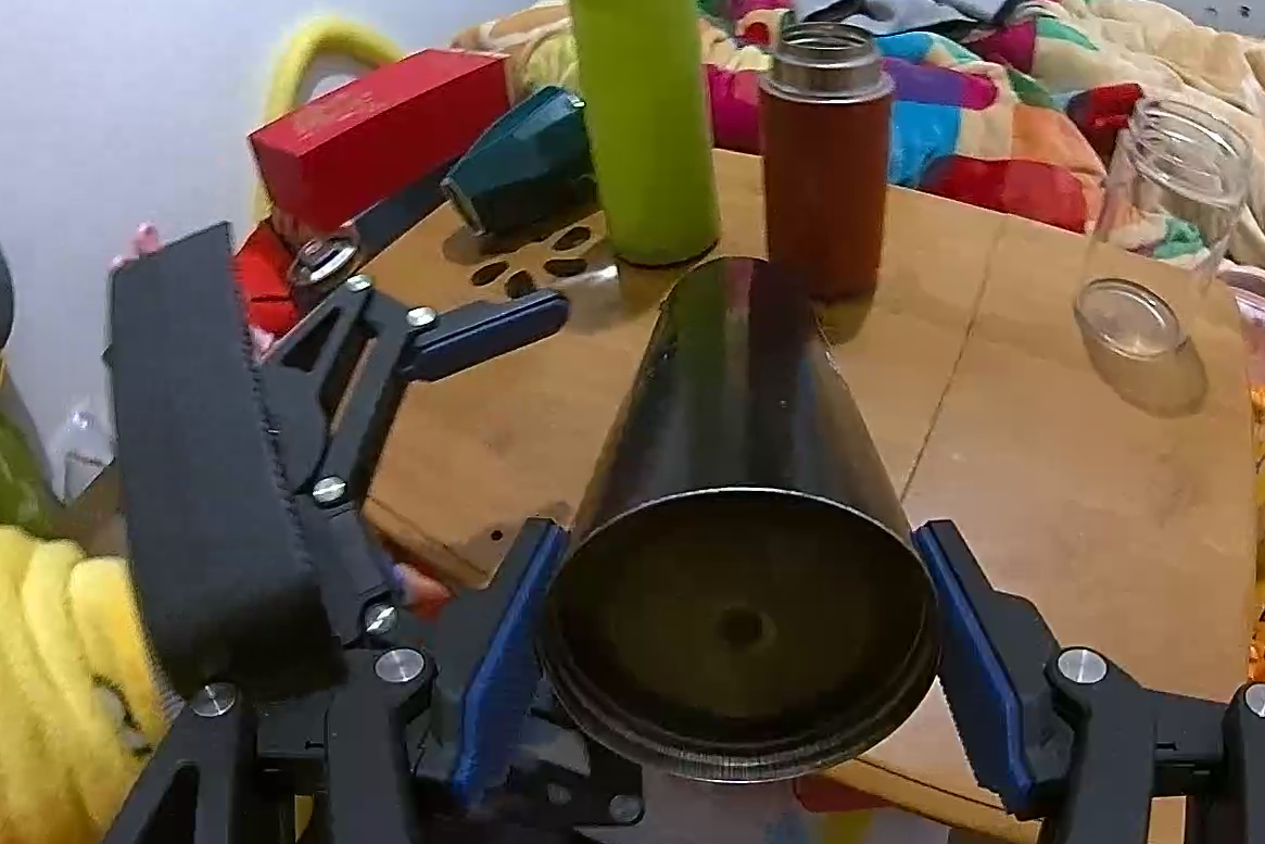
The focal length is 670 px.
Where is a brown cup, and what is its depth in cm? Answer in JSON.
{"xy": [823, 156], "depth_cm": 28.0}
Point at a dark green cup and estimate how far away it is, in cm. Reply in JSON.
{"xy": [515, 175], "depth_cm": 37.5}
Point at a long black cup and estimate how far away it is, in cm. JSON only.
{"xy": [735, 471], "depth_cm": 9.7}
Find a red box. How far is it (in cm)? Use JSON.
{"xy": [379, 148], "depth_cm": 59.2}
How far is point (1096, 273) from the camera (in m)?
0.31
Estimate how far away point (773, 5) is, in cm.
96.2
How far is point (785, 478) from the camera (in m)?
0.10
